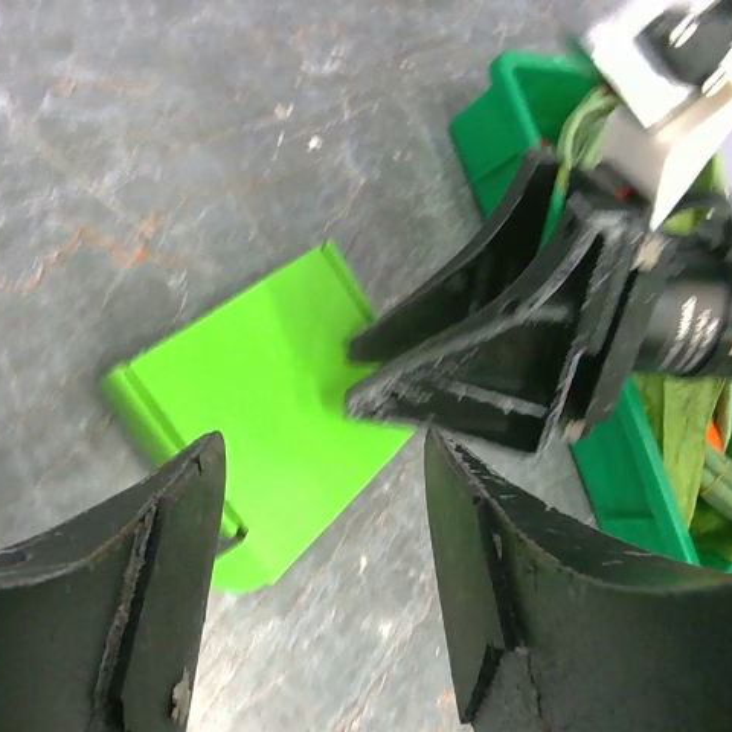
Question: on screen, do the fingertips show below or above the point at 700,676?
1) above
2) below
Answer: 1

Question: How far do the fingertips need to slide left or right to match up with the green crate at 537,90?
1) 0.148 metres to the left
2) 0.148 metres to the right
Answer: 2

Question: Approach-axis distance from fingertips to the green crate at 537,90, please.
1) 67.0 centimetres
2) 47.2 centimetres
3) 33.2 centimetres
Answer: 3

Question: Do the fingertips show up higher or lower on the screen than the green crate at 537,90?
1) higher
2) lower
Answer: 2

